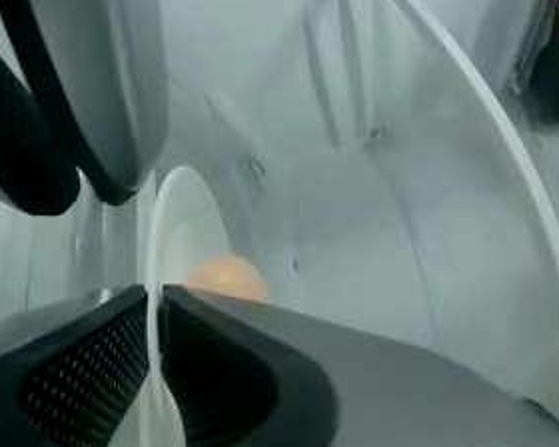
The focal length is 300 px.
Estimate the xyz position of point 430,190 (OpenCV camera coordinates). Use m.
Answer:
(0.188, -0.034, 0.392)

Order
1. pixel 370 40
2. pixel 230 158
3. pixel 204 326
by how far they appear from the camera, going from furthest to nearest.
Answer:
pixel 230 158 > pixel 370 40 > pixel 204 326

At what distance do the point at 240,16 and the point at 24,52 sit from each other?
19.4cm

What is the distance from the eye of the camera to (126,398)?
0.077 metres

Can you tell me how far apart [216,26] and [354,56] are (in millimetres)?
132

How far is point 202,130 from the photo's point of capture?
30.9cm

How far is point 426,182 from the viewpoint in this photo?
15.54 inches

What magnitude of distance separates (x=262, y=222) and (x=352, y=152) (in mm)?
154

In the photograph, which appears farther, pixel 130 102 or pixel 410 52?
pixel 410 52

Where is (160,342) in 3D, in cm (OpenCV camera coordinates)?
(-3.4, 3.8, 8.9)

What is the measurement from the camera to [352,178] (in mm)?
421

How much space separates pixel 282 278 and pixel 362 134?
8.20 inches

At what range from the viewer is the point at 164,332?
87 millimetres

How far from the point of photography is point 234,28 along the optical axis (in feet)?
0.665

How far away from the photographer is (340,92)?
0.306m

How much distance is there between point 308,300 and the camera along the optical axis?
402 mm

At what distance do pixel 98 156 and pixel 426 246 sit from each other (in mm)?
388

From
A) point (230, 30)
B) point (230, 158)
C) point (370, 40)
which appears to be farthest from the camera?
point (230, 158)

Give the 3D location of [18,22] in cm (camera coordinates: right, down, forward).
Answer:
(-5.2, -4.1, 3.7)

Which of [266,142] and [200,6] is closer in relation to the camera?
[200,6]

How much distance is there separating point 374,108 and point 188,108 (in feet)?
0.703

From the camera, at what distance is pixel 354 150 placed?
0.425m

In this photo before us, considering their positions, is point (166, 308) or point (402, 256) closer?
point (166, 308)
